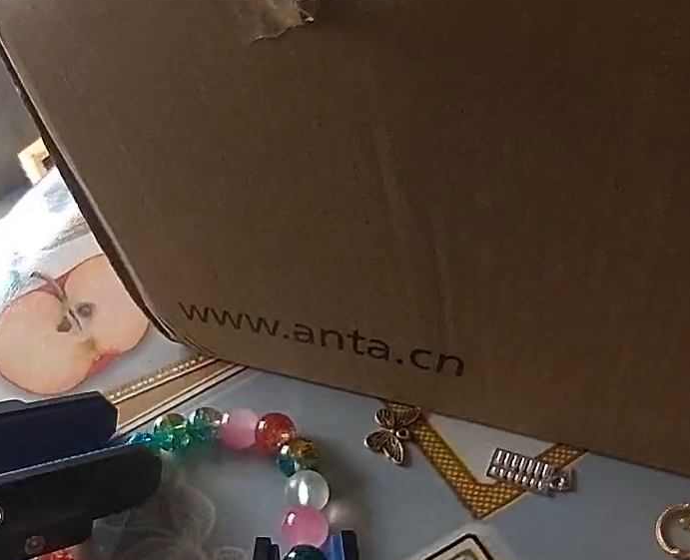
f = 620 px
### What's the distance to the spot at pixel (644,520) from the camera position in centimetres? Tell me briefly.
From where the picture was taken, the spot at pixel (644,520) is about 10.2 cm away.

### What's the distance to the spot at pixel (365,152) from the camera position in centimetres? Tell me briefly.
From where the picture was taken, the spot at pixel (365,152) is about 9.7 cm away.

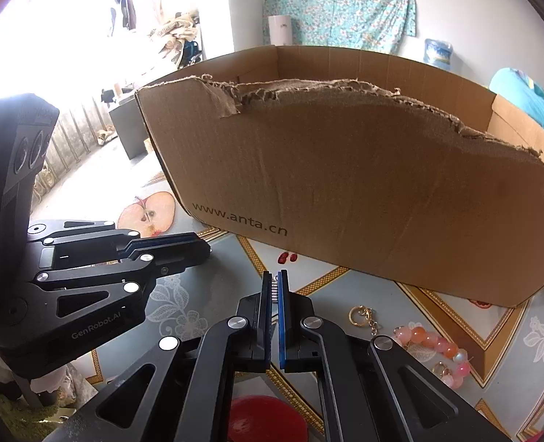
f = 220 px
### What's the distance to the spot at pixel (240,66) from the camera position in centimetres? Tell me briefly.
From where the picture was taken, the spot at pixel (240,66) is about 18.3 cm away.

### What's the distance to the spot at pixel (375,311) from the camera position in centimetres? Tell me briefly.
From where the picture was taken, the spot at pixel (375,311) is about 11.8 cm away.

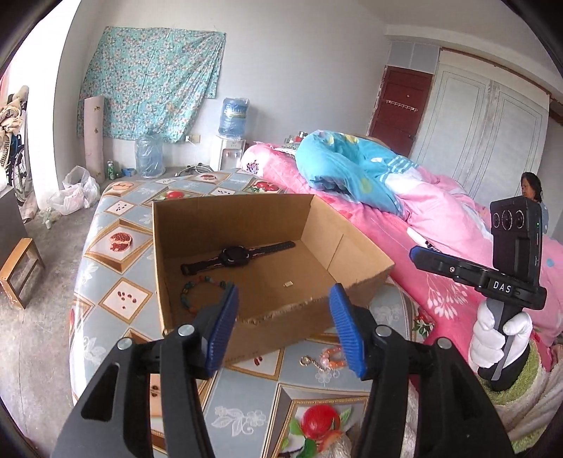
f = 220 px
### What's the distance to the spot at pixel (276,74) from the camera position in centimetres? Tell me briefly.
From where the picture was taken, the spot at pixel (276,74) is about 182.0 cm away.

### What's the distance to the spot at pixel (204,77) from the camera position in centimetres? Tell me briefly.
From where the picture was taken, the spot at pixel (204,77) is about 153.0 cm away.

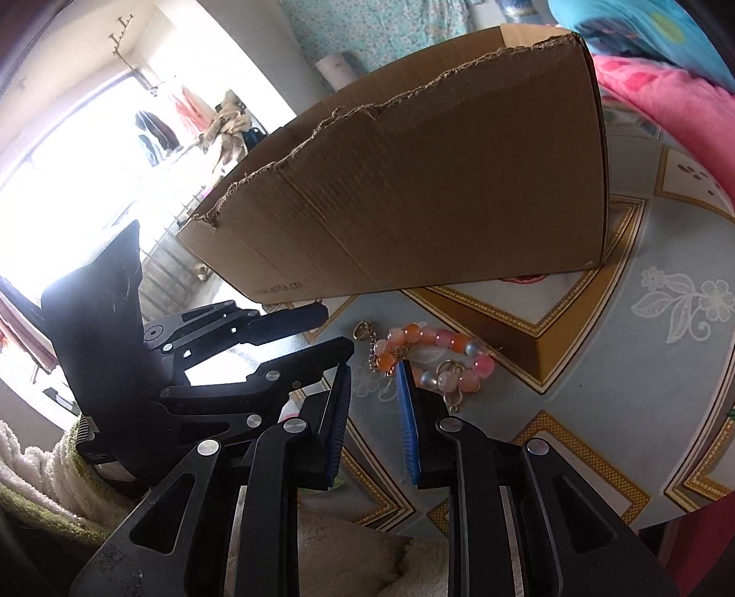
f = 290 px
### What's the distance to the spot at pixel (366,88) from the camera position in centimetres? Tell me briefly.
From where the picture was taken, the spot at pixel (366,88) is about 25.8 cm away.

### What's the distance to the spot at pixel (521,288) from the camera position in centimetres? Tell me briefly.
From where the picture was taken, the spot at pixel (521,288) is about 13.6 cm away.

